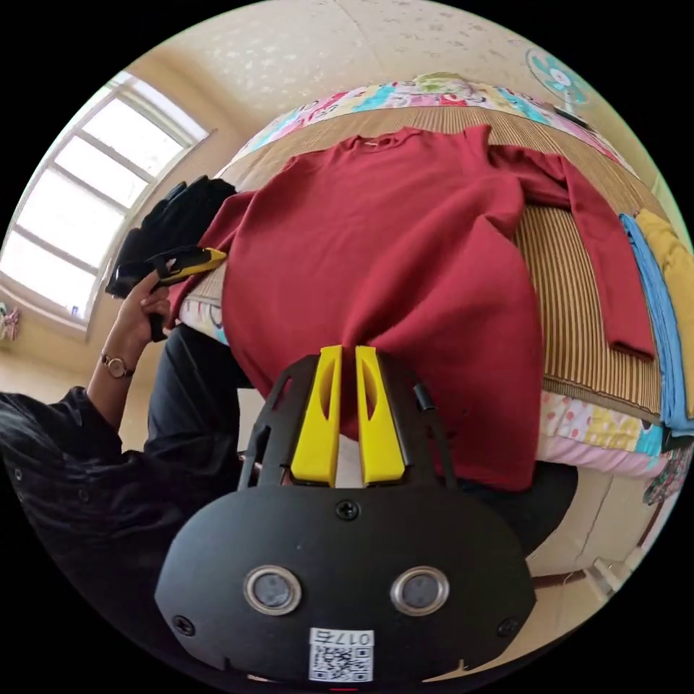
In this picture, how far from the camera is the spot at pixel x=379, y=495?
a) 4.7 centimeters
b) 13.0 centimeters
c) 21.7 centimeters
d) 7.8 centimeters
a)
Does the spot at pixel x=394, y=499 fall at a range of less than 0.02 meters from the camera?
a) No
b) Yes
a)
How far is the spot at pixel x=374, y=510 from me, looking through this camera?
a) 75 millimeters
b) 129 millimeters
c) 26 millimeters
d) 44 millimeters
d)
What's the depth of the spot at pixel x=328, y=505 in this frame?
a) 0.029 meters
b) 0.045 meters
b)
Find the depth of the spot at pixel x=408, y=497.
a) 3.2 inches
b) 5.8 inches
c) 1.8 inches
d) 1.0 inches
c)
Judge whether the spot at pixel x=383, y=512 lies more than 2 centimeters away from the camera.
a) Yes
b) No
a)
